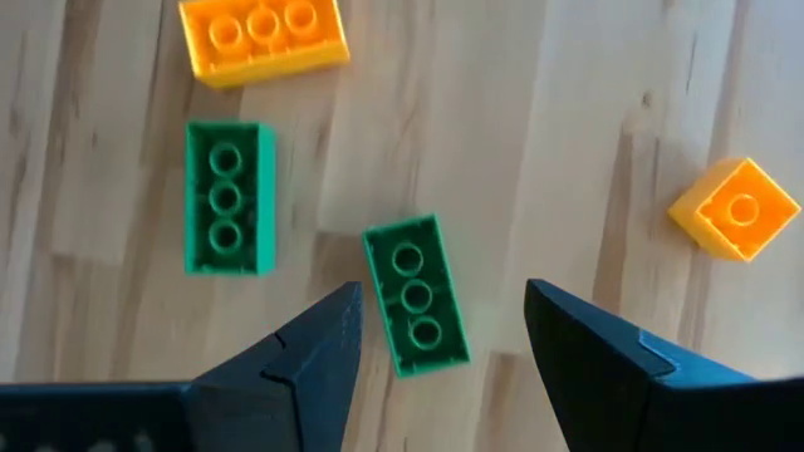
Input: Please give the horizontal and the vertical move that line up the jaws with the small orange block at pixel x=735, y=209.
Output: Correction is 13 cm right and 0 cm up.
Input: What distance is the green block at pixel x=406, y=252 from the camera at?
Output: Depth: 17 cm.
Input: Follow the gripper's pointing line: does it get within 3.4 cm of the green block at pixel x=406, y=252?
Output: Yes.
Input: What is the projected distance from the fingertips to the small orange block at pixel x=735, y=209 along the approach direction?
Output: 7 cm or so.
